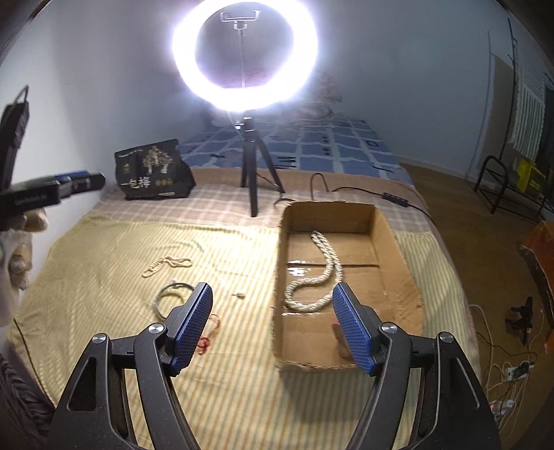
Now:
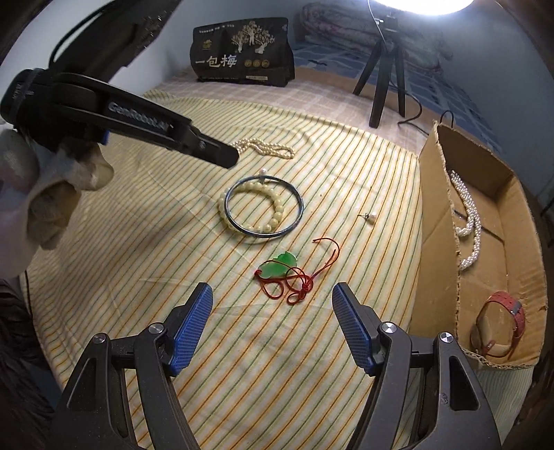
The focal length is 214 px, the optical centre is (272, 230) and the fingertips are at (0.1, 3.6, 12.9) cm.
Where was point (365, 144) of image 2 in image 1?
[240, 238]
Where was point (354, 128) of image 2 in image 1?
[233, 227]
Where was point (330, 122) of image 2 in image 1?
[216, 228]
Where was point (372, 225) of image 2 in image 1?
[242, 298]
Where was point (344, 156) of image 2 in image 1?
[224, 254]
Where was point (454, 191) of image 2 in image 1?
[315, 248]
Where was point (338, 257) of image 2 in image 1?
[221, 324]
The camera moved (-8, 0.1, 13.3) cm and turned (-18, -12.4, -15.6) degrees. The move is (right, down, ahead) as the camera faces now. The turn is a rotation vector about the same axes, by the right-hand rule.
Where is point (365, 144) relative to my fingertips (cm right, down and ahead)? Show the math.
In image 1: (240, 238)
Lens distortion: too large to triangulate
Estimated depth ≈ 24.1 cm
Right of the camera ≈ 12.0 cm
Down from the camera ≈ -11.1 cm
Offset = (right, down, depth) - fingertips = (12.0, -11.1, 24.1) - (0.1, 3.6, 12.9) = (11.9, -14.7, 11.2) cm
Between the fingers? no
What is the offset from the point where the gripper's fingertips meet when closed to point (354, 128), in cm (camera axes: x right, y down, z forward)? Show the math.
In image 1: (233, 227)
Lens distortion: too large to triangulate
Estimated depth ≈ 25.0 cm
Right of the camera ≈ 11.1 cm
Down from the camera ≈ -13.7 cm
Offset = (right, down, depth) - fingertips = (11.1, -13.7, 25.0) - (0.1, 3.6, 12.9) = (11.0, -17.3, 12.1) cm
Between the fingers? no
